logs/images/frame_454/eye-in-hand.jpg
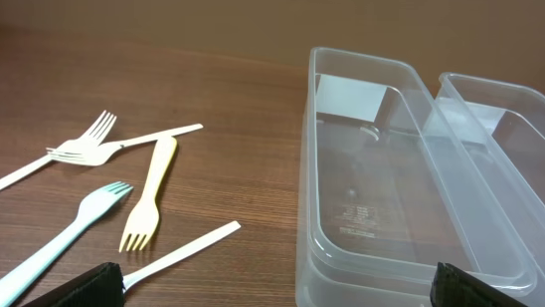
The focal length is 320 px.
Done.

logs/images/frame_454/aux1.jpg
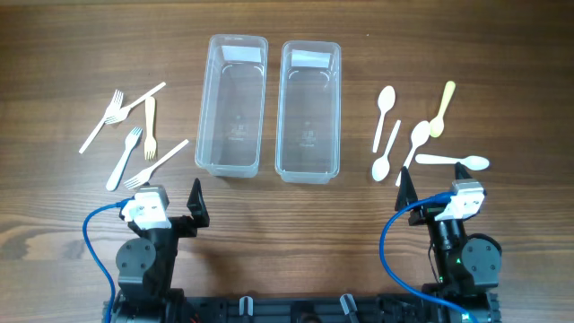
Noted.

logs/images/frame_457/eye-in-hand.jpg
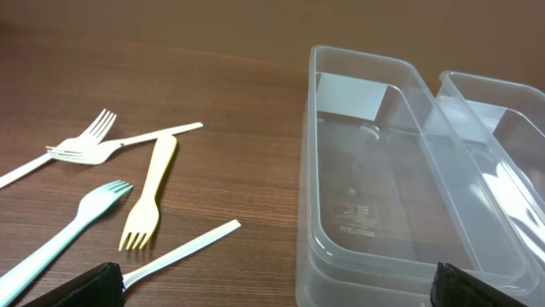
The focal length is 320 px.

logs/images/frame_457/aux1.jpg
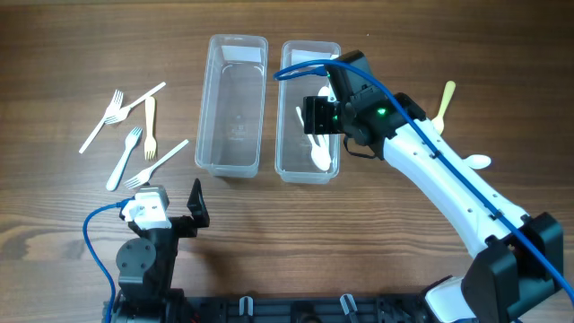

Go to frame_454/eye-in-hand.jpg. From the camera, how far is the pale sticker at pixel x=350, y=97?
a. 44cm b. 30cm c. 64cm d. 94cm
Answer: a.
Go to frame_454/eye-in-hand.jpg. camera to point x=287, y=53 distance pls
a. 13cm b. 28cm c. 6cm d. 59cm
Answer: d.
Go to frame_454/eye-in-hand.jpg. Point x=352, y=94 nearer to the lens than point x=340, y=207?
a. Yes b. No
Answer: b.
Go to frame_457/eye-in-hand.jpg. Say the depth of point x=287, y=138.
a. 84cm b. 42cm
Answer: b.
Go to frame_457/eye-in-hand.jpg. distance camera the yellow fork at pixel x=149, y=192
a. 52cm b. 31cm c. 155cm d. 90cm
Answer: b.
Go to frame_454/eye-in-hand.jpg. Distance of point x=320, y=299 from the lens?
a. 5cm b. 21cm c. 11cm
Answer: b.
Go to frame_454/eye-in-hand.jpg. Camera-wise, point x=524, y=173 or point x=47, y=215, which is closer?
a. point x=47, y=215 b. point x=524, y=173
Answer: a.
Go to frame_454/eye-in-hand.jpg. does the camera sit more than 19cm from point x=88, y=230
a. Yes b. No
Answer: a.
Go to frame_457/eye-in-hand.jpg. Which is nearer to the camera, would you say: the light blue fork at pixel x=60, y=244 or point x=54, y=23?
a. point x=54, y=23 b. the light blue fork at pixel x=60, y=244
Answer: b.
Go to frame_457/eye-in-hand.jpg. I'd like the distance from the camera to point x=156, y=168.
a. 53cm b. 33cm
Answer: b.
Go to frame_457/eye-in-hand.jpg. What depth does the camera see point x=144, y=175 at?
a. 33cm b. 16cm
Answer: a.
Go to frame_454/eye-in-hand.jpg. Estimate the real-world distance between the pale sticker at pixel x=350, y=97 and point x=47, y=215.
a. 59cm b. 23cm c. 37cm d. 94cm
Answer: c.
